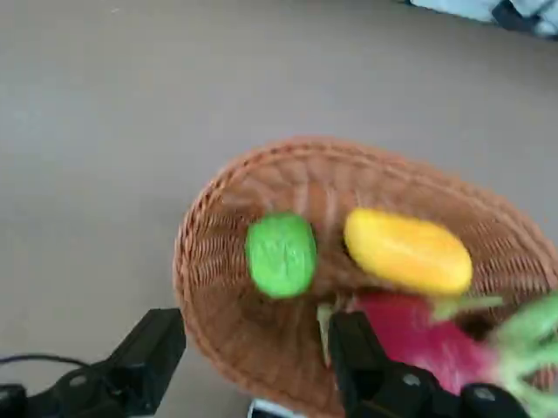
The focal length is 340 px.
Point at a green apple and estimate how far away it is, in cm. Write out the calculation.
Location: (281, 254)
Endpoints: (281, 212), (281, 298)
Apparent span = 298 - 212 = 86 px
Actual span ≈ 7.5 cm
Distance = focal length × actual span / apparent span = 340 × 7.5 / 86 = 29.7 cm
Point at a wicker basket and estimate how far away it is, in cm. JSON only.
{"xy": [187, 262], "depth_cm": 29.8}
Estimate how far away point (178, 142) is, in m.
0.360
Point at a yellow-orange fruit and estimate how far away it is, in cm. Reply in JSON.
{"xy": [407, 251], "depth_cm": 28.8}
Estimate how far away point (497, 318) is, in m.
0.295
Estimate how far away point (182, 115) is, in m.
0.359
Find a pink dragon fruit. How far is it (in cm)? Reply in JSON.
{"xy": [410, 334], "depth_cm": 25.2}
